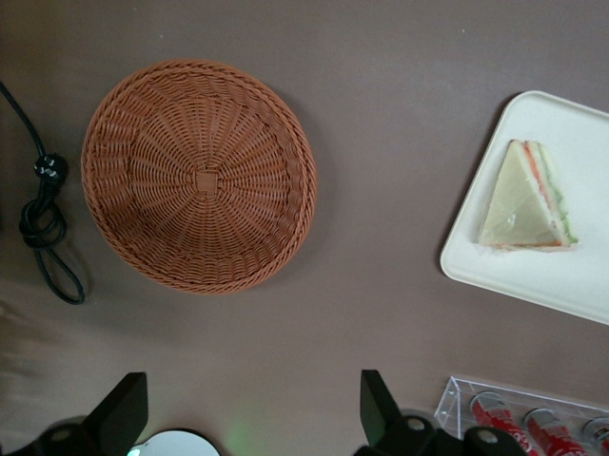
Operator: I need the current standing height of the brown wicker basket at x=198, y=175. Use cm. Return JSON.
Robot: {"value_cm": 5.6}
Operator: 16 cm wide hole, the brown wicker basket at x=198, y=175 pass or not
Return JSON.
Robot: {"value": false}
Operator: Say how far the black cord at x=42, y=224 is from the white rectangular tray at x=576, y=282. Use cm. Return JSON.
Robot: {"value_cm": 78.5}
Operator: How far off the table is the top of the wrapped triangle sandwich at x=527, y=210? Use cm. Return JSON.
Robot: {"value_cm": 12.6}
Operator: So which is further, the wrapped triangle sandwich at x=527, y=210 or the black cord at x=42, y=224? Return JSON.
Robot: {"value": "black cord"}
